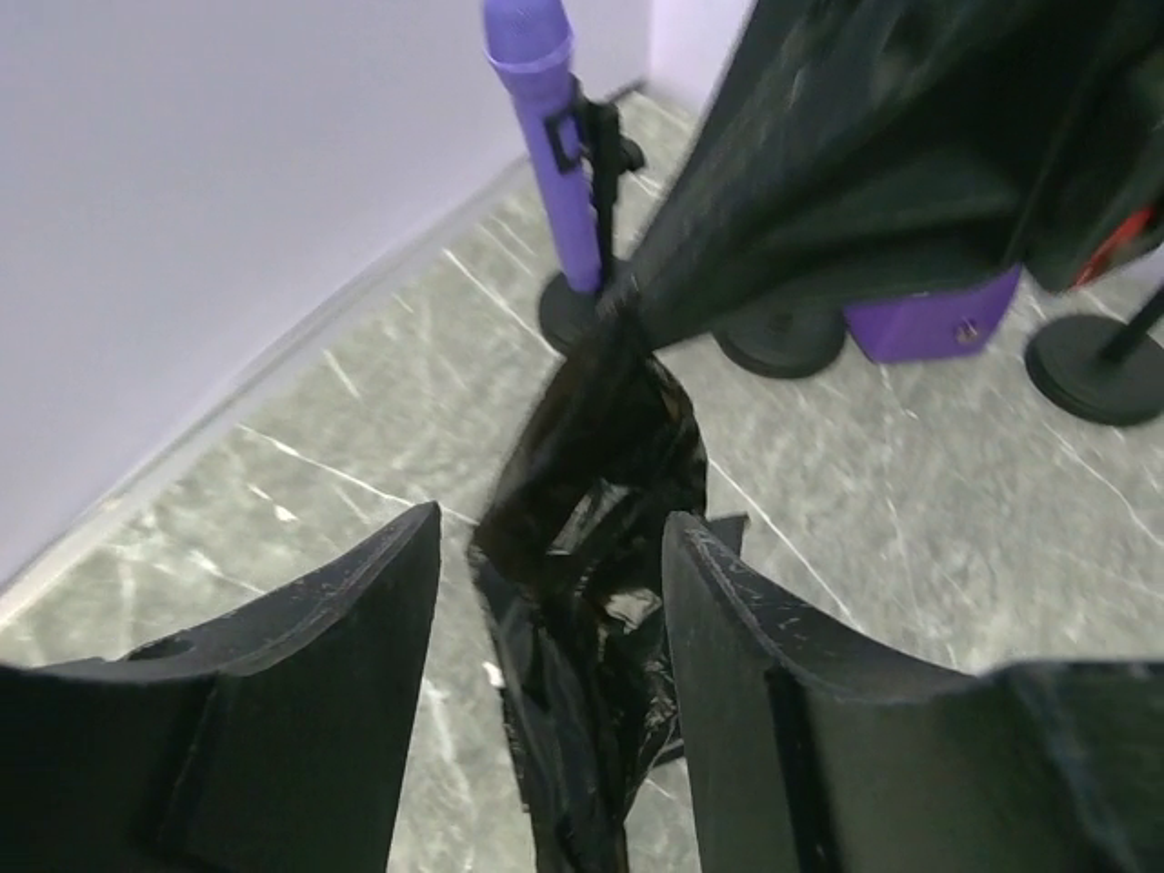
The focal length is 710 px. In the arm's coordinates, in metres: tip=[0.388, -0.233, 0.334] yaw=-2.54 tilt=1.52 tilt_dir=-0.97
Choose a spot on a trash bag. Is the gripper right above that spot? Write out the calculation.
Trash bag: pixel (608, 459)
Spot straight below the gripper: (559, 580)
Offset right in the image ≈ 0.012 m
Offset up in the image ≈ 0.022 m
Image right, in the arm's axes = (cos(yaw), sin(yaw)) = (cos(-2.54), sin(-2.54)) = (-0.824, -0.566)
Image up, in the arm's axes = (-sin(yaw), cos(yaw)) = (0.566, -0.824)
Move = offset right × image right + offset up × image up = 0.012 × (-0.824, -0.566) + 0.022 × (0.566, -0.824) = (0.003, -0.025) m
Target = tip + move = (0.388, -0.233) + (0.003, -0.025) = (0.391, -0.258) m
Length of the move = √(0.003² + (-0.025)²) = 0.025 m
Lined up (within 0.02 m)? 0.025 ≥ 0.02, so no
